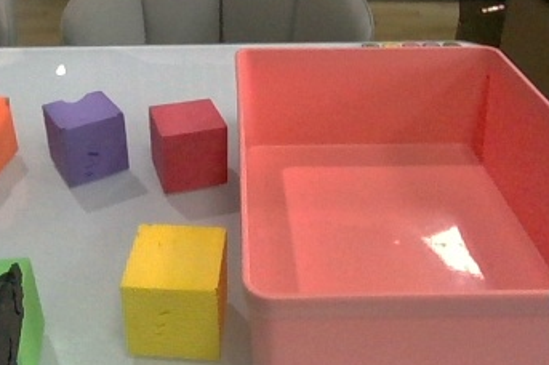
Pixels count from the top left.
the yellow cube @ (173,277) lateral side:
left
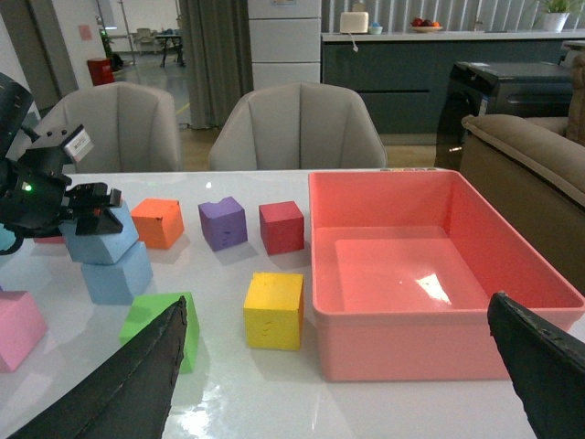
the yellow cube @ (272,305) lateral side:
left
